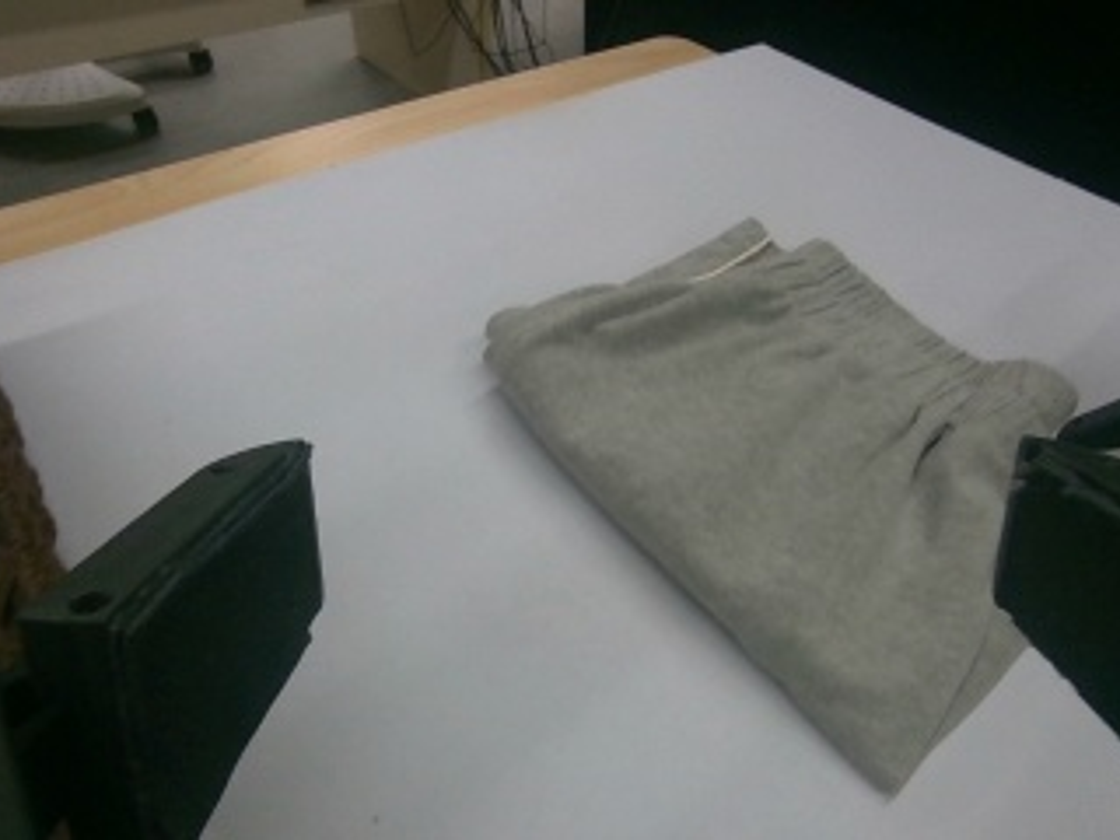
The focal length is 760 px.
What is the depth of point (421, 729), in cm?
23.9
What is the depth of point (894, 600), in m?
0.278
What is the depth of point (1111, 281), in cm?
43.1
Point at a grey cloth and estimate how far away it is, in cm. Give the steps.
Location: (775, 428)
Edges: (659, 268), (1012, 627)
Apparent size = √((1012 − 659)² + (627 − 268)²) = 503 px
Real size ≈ 22.7 cm
Depth = focal length × real size ÷ apparent size = 760 × 22.7 ÷ 503 = 34.3 cm
